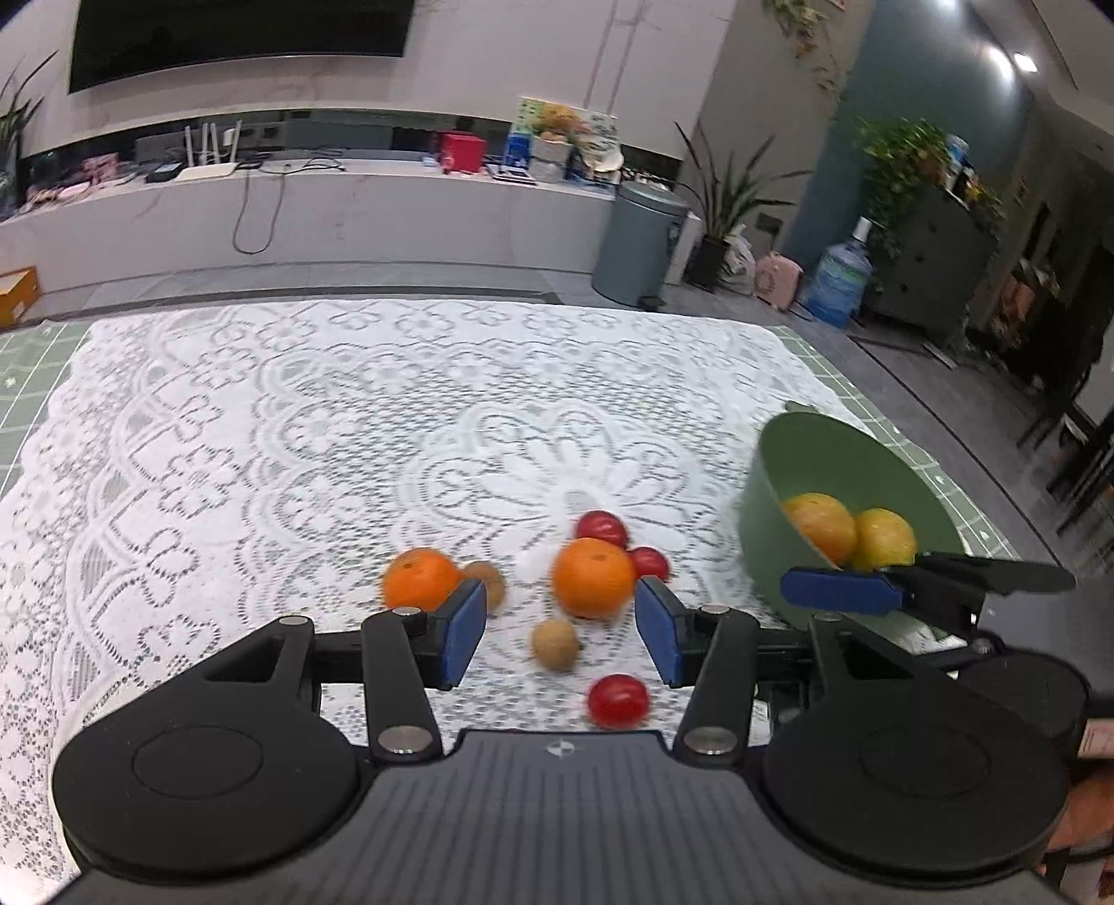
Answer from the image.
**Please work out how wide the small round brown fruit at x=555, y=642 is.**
26 mm

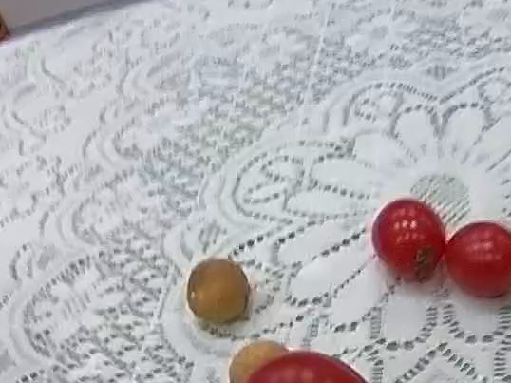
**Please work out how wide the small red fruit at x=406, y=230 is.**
31 mm

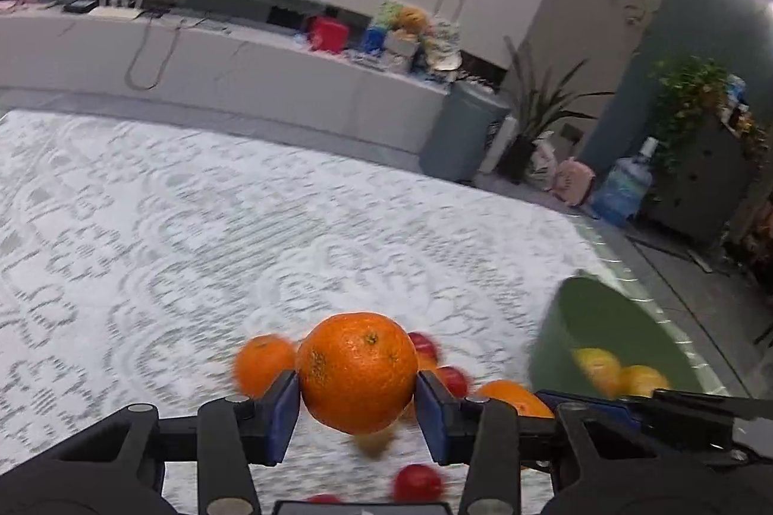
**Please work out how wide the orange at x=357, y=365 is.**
40 mm

